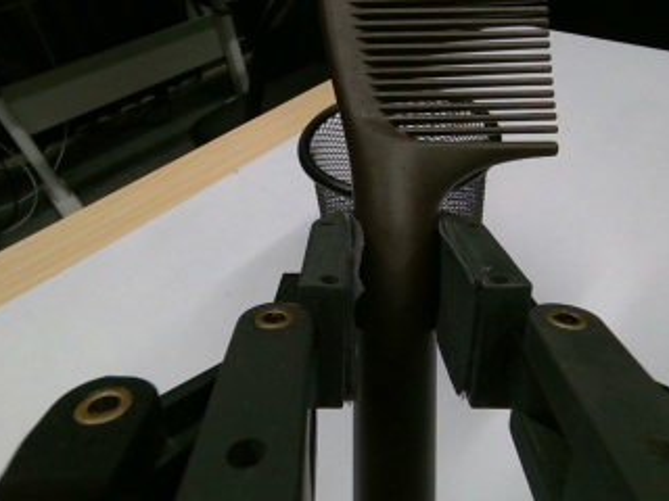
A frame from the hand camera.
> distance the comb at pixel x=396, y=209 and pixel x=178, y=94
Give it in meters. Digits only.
2.171
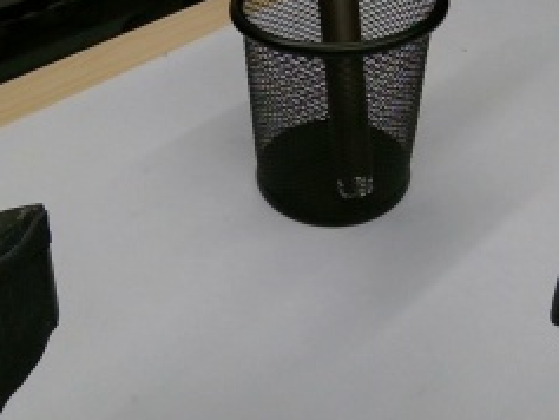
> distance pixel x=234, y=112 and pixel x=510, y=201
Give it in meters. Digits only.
0.172
